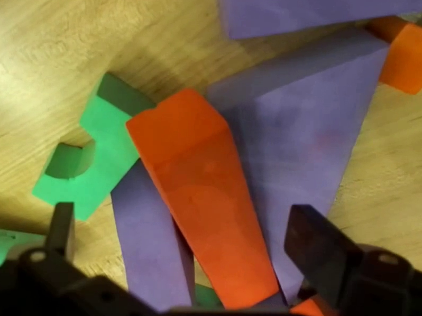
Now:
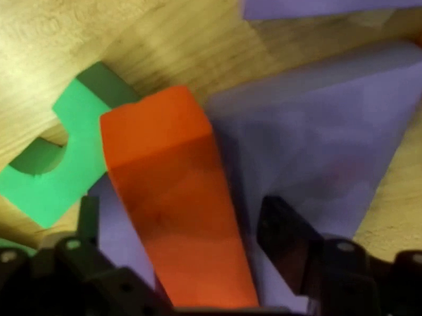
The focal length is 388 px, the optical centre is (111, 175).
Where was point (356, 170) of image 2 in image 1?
[327, 145]
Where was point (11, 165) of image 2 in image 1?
[46, 173]
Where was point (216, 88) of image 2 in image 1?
[206, 85]
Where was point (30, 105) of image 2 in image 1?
[47, 116]
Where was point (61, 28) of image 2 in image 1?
[67, 49]
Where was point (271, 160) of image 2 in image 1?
[260, 145]
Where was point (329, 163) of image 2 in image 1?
[306, 142]
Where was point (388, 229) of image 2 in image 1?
[356, 181]
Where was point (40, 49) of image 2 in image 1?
[51, 69]
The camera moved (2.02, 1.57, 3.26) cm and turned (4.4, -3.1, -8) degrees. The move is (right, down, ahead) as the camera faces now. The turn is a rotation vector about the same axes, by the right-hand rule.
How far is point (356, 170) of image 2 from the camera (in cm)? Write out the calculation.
In image 1: (327, 145)
Lens distortion: small
Corrected for the turn = (327, 145) rotated by (-4.4, 3.1, 8) degrees = (355, 207)
Parallax in y = 207 − 170 = 37 px
Pixels from centre = 207 − 175 = 32 px
Depth = (focal length × move down − pixels from centre × move ahead) ÷ parallax = (388 × 1.57 − 32 × 3.26) ÷ 37 = (609.16 − 104.32) ÷ 37 = 504.84 ÷ 37 = 13.6 cm
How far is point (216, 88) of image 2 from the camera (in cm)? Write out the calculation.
In image 1: (206, 85)
Lens distortion: small
Corrected for the turn = (206, 85) rotated by (-4.4, 3.1, 8) degrees = (237, 130)
Parallax in y = 130 − 88 = 42 px
Pixels from centre = 130 − 175 = -45 px
Depth = (focal length × move down − pixels from centre × move ahead) ÷ parallax = (388 × 1.57 − (-45) × 3.26) ÷ 42 = (609.16 − (-146.7)) ÷ 42 = 755.86 ÷ 42 = 18.0 cm
